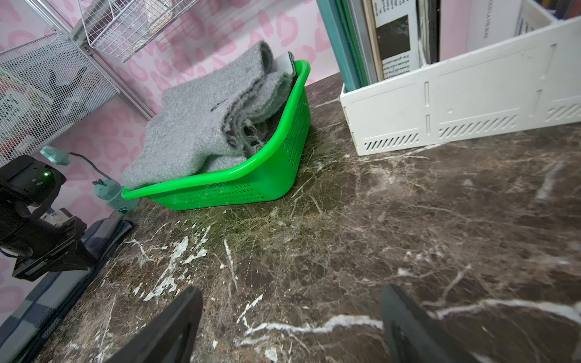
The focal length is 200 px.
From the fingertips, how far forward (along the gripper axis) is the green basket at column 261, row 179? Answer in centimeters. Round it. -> approximately 17 centimeters
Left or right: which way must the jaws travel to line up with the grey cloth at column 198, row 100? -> left
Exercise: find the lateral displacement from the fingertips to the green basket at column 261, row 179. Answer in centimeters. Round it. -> left 4 centimeters
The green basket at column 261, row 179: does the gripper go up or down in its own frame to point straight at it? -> down
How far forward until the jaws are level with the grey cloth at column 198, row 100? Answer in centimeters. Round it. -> approximately 34 centimeters
